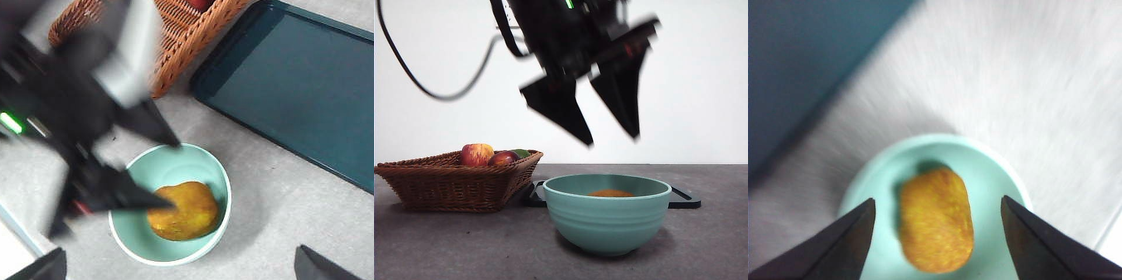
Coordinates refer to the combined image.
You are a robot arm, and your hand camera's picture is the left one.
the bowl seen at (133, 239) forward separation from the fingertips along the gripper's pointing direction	206 mm
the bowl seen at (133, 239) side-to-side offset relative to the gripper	Left by 46 mm
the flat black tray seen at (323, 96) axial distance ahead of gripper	296 mm
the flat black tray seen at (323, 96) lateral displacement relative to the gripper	Right by 152 mm
